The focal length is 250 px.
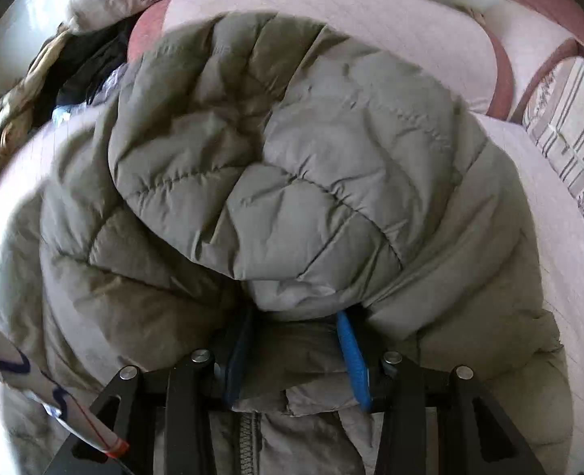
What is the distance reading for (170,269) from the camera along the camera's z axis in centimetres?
9.5

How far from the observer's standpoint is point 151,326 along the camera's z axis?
0.266 feet

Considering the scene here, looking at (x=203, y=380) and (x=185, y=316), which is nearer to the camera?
(x=203, y=380)

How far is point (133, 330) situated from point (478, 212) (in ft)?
0.48

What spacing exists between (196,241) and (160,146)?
0.146ft

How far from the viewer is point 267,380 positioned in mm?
88

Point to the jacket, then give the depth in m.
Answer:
(282, 176), 0.089 m

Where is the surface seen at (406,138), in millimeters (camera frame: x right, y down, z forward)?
(44, -39, 85)

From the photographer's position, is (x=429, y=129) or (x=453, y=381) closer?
(x=453, y=381)

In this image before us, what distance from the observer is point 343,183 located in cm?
8.2

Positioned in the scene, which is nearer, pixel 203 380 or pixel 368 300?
pixel 203 380

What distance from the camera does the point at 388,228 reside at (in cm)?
7.9

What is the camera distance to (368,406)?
0.192 feet

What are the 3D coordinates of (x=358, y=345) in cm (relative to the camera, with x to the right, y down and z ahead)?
(2.3, 3.7, 7.8)

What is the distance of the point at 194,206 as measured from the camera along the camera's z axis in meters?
0.08

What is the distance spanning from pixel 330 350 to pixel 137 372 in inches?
2.99

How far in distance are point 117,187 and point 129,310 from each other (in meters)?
0.05

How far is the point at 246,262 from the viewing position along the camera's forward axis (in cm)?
8.5
